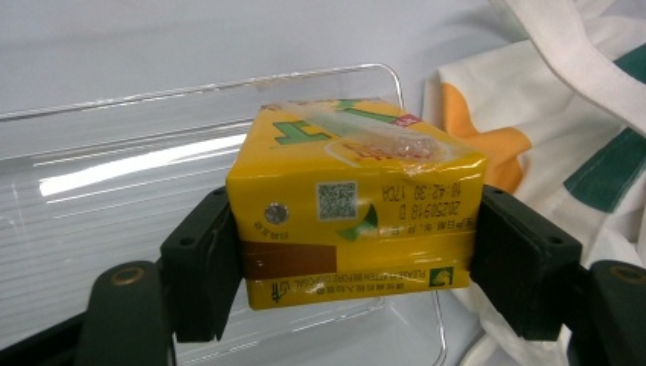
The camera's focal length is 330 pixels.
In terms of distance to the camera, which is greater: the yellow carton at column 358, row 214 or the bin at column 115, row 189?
The bin is farther.
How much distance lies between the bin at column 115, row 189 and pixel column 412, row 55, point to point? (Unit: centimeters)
It comes to 22.3 cm.
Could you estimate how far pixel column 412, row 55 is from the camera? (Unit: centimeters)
24.4 cm.
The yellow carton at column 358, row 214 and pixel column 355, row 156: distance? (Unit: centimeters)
I get 1.5 cm.
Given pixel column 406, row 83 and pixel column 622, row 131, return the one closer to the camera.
The closer one is pixel column 622, row 131.
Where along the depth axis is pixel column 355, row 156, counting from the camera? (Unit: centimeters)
The depth is 8.4 cm.
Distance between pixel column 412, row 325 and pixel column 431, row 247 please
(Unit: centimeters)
Roughly 19.3 cm in a straight line.
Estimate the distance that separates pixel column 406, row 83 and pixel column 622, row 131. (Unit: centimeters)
Roughly 12.9 cm.
